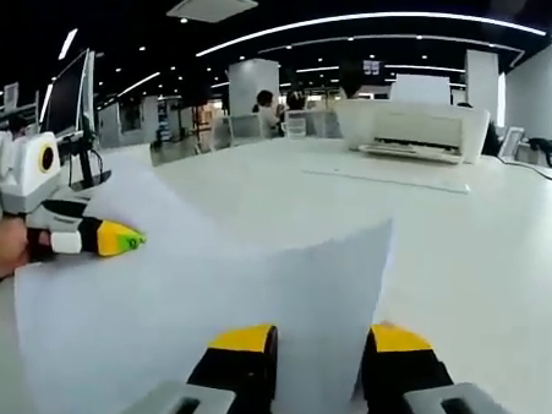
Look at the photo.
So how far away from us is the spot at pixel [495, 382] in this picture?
Approx. 6.1 centimetres.
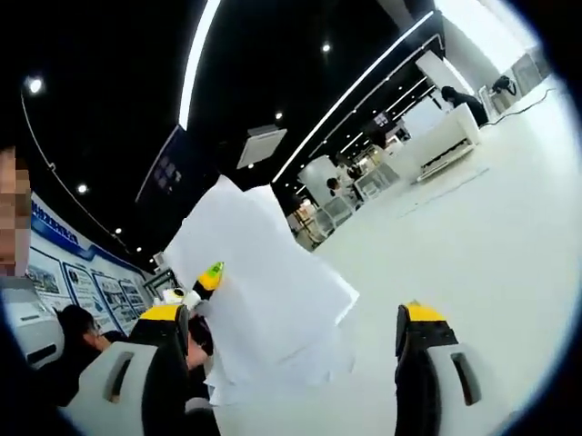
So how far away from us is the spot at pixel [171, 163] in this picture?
Approx. 76.7 centimetres.
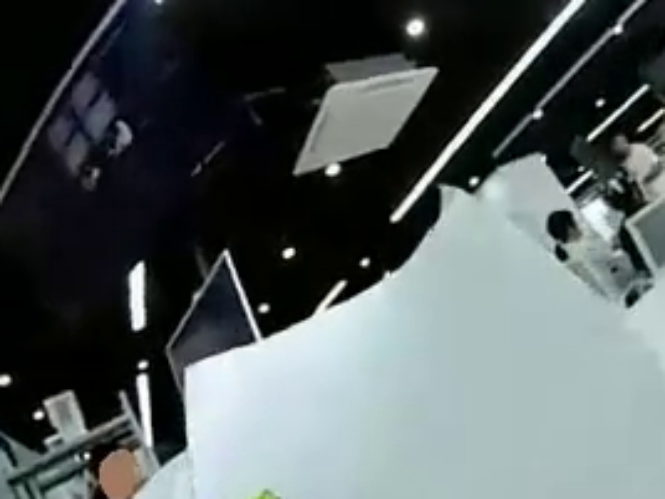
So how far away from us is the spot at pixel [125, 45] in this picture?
Approx. 74.5 centimetres.
